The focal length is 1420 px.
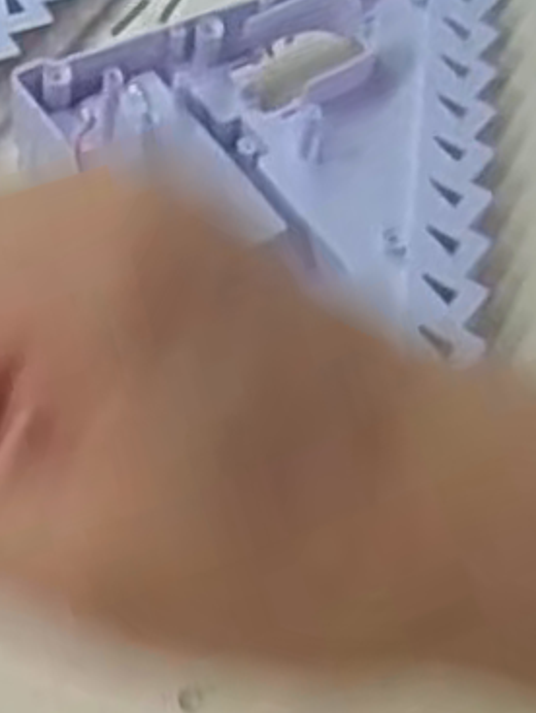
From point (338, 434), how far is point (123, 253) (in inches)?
1.46

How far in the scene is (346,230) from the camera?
353 millimetres

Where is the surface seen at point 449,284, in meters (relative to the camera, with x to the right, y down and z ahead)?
(0.044, -0.018, 0.348)

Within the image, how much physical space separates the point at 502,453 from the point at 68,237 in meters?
0.070

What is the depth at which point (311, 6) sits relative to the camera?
14.98 inches

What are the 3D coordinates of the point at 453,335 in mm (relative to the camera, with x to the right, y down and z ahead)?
(44, -5, 341)

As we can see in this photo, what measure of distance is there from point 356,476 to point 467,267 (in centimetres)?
17.1

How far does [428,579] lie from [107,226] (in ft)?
0.202

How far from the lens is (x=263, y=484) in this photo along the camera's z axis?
18.4cm

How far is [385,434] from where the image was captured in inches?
7.58

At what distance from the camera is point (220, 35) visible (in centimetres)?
37.0

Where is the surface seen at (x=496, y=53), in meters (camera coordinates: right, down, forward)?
(0.064, -0.085, 0.394)

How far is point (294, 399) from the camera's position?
18.6 centimetres

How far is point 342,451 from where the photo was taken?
0.188m

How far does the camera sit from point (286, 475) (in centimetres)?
18.4

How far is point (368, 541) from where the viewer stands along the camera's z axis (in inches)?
7.34
